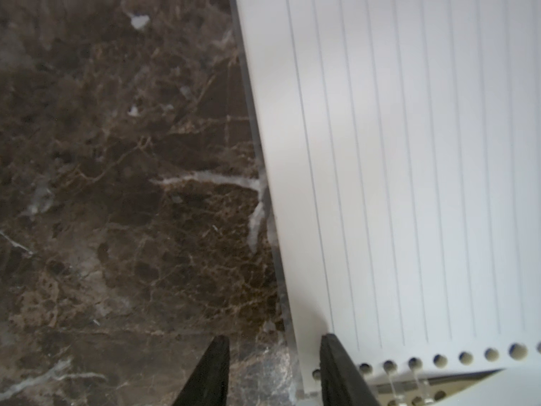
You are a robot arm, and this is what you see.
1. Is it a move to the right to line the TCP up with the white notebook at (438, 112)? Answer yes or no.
Yes
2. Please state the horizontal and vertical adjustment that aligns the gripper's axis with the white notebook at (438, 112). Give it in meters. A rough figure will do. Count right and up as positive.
0.06, 0.08
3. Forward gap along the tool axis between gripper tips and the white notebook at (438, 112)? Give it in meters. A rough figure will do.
0.03
